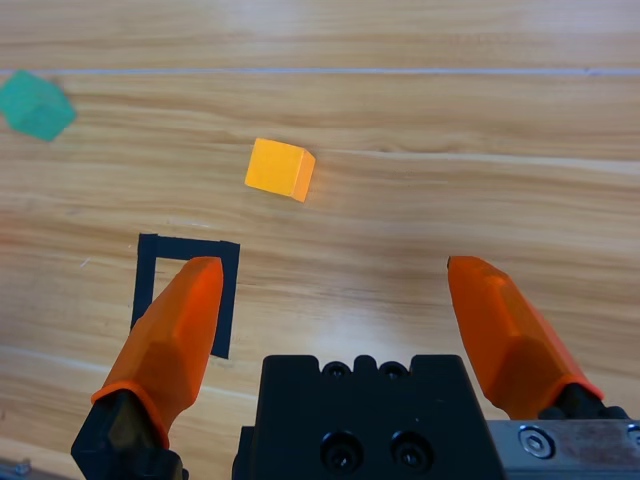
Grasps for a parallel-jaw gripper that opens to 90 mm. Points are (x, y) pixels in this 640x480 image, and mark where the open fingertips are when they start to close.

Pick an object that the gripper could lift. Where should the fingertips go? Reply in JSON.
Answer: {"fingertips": [[244, 168], [328, 186]]}

